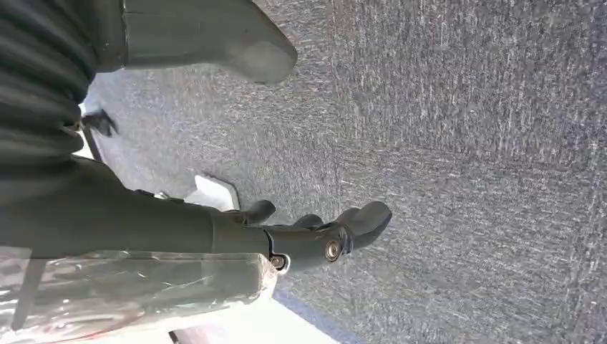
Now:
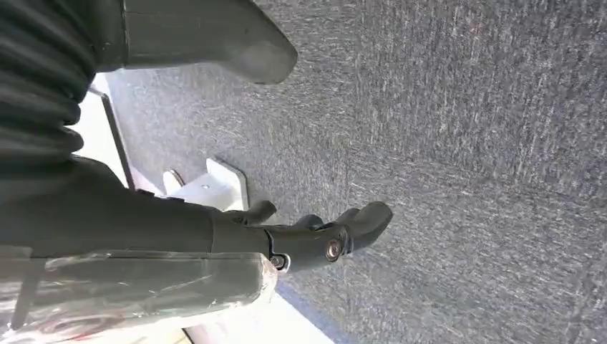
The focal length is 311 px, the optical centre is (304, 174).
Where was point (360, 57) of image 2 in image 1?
[335, 56]
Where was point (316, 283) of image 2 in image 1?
[318, 287]
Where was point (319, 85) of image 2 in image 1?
[299, 88]
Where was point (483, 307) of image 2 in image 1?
[484, 286]
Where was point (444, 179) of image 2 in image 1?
[430, 164]
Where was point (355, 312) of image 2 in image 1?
[360, 310]
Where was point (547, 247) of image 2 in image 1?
[537, 217]
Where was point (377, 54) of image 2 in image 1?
[351, 51]
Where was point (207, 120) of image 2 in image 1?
[191, 137]
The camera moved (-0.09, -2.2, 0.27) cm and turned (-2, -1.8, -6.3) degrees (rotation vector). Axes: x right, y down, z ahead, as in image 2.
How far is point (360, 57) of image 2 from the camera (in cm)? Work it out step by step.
Same point in image 1: (335, 56)
Lens distortion: small
With the camera's turn undone = (335, 56) rotated by (2, 1.8, 6.3) degrees = (359, 48)
Disparity in y = 48 - 57 = -9 px, too small to triangulate
Depth ≈ 66.4 cm
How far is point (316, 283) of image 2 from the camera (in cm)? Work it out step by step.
Same point in image 1: (318, 287)
Lens distortion: small
With the camera's turn undone = (318, 287) rotated by (2, 1.8, 6.3) degrees = (316, 276)
Disparity in y = 276 - 283 = -7 px, too small to triangulate
Depth ≈ 108.6 cm
